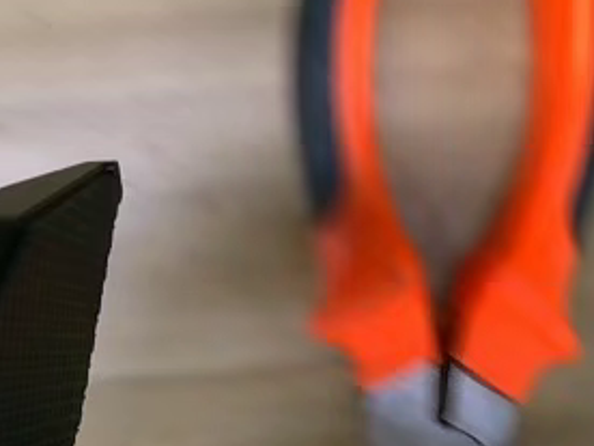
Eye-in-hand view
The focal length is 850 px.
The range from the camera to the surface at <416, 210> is 16 cm.
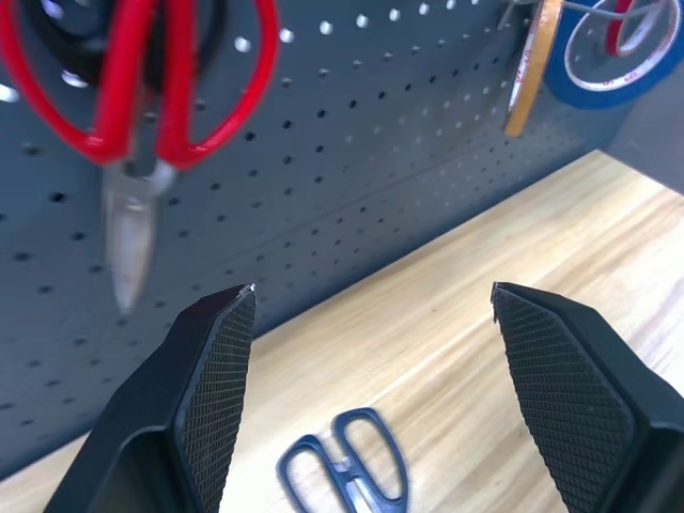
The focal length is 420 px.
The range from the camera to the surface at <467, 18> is 27 cm.
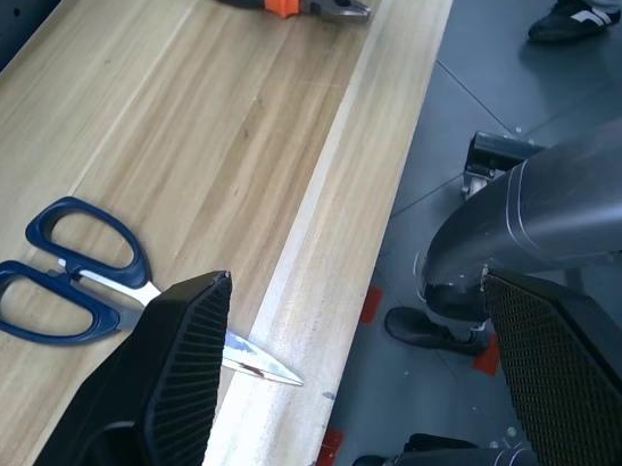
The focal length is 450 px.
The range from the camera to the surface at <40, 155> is 29 cm.
